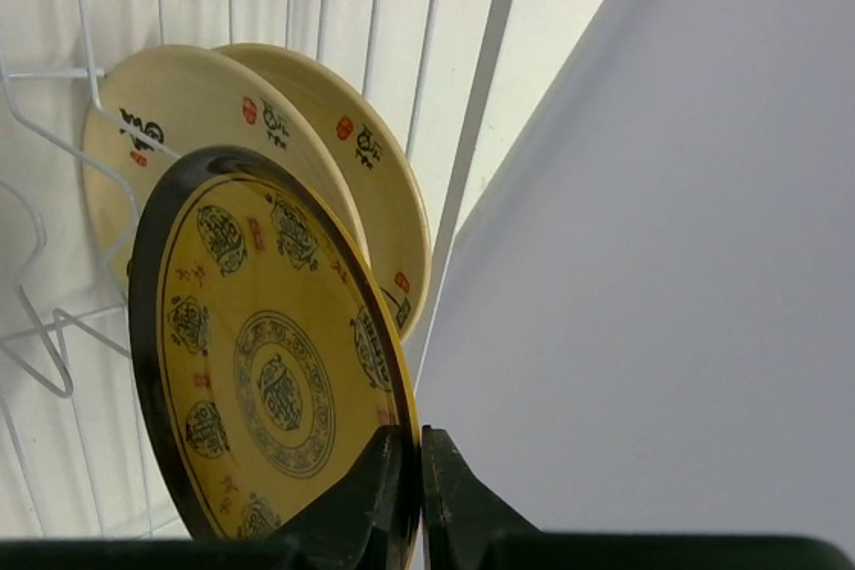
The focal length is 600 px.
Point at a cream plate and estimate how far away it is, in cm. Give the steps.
Pixel: (370, 156)
Endpoints: (275, 47), (428, 283)
Apparent span = √((428 − 275)² + (283 − 47)²) = 281 px
Physical span ≈ 10.6 cm
Depth = focal length × physical span ÷ apparent span = 600 × 10.6 ÷ 281 = 22.6 cm
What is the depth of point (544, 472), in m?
0.47
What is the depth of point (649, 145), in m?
0.47
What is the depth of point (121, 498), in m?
0.40
